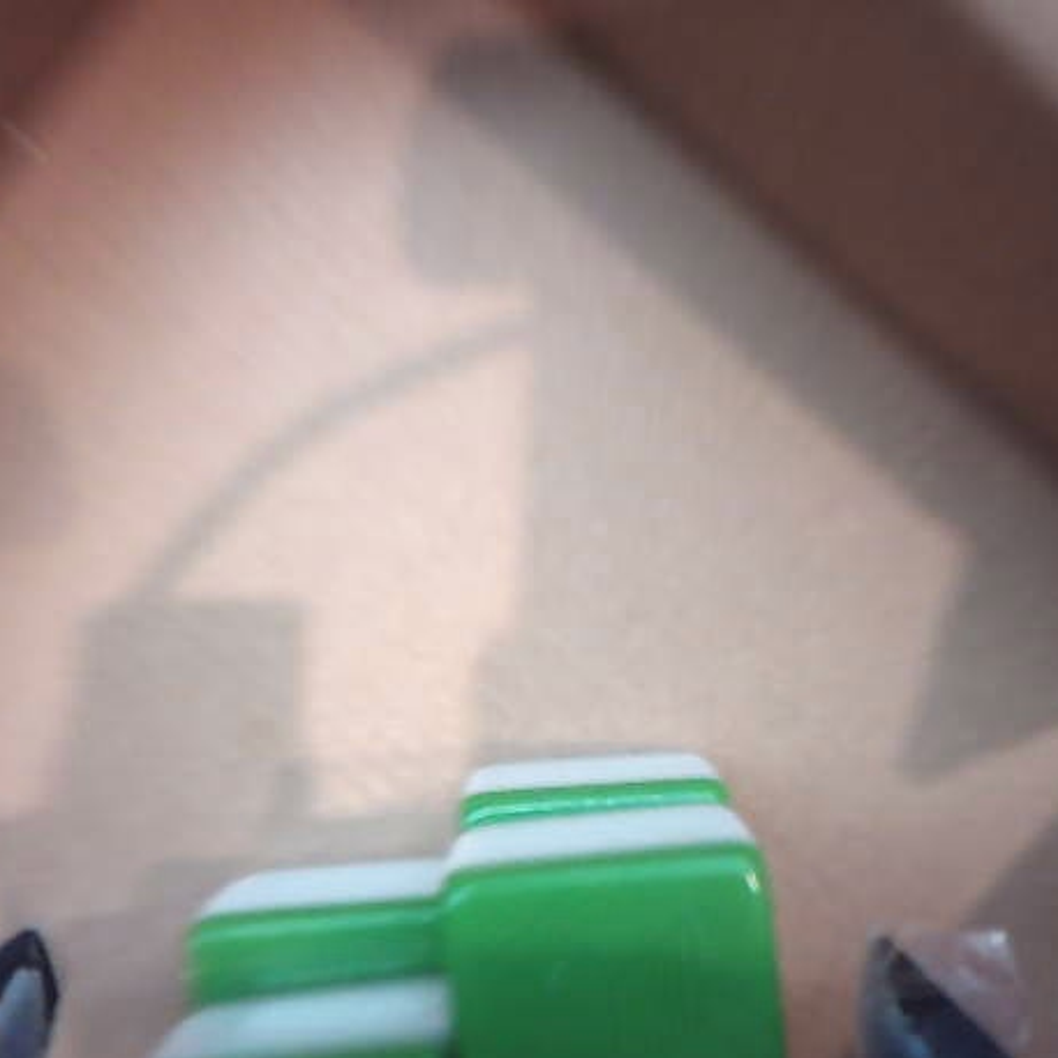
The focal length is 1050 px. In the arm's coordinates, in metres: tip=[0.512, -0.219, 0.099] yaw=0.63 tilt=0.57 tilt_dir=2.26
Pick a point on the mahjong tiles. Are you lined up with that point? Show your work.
Mahjong tiles: pixel (560, 948)
Where the gripper would land: (452, 972)
Gap right in the picture ≈ 0.010 m
Gap up in the picture ≈ 0.003 m
Picture right, in the arm's axes = (cos(yaw), sin(yaw)) = (cos(0.63), sin(0.63)) = (0.808, 0.589)
Picture up, in the arm's axes = (-sin(yaw), cos(yaw)) = (-0.589, 0.808)
Move = gap right * picture right + gap up * picture up = 0.010 * (0.808, 0.589) + 0.003 * (-0.589, 0.808) = (0.006, 0.008) m
Target = tip + move = (0.512, -0.219) + (0.006, 0.008) = (0.518, -0.211) m
Length of the move = sqrt(0.006^2 + 0.008^2) = 0.010 m
Lined up (within 0.02 m)? 0.010 < 0.02, so yes
